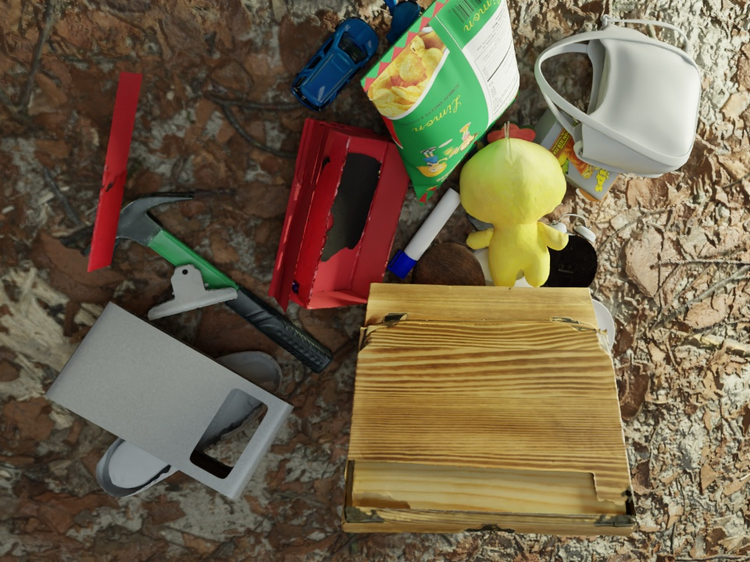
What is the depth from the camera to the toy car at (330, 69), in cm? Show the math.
Edges: (368, 25), (300, 102)
True size across the line of sight ~ 11.9 cm
Size in the image = sqrt((368 - 300)**2 + (102 - 25)**2) = 103 px
Focal length ~ 720 px
Depth = focal length * true size / size in the image = 720 * 11.9 / 103 = 83.2 cm
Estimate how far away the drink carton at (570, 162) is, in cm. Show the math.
Edges: (535, 125), (607, 192)
True size across the line of sight ~ 13.1 cm
Size in the image = sqrt((607 - 535)**2 + (192 - 125)**2) = 98 px
Depth = focal length * true size / size in the image = 720 * 13.1 / 98 = 96.2 cm
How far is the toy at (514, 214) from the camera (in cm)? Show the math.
Edges: (507, 123), (513, 286)
True size across the line of sight ~ 20.4 cm
Size in the image = sqrt((513 - 507)**2 + (286 - 123)**2) = 163 px
Depth = focal length * true size / size in the image = 720 * 20.4 / 163 = 90.1 cm
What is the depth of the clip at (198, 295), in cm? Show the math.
Edges: (147, 314), (237, 290)
True size across the line of sight ~ 10.9 cm
Size in the image = sqrt((237 - 147)**2 + (314 - 290)**2) = 93 px
Depth = focal length * true size / size in the image = 720 * 10.9 / 93 = 84.4 cm
